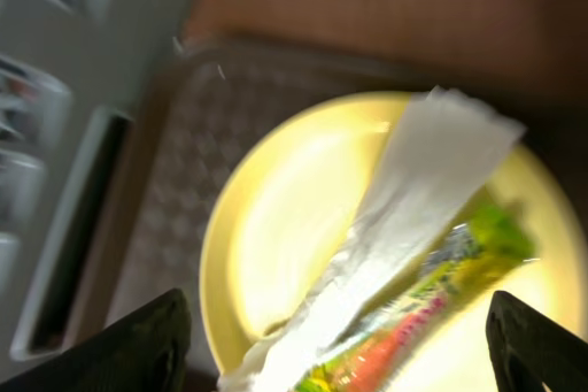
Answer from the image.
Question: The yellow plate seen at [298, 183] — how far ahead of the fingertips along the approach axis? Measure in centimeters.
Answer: roughly 11.4 cm

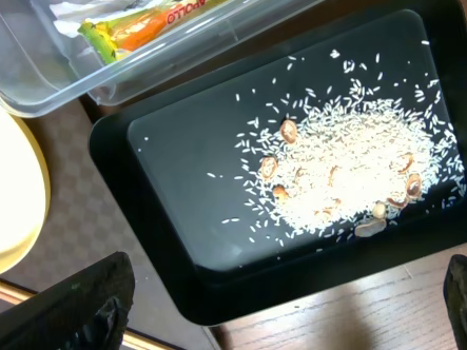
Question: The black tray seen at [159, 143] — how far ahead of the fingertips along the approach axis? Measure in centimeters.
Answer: roughly 18.7 cm

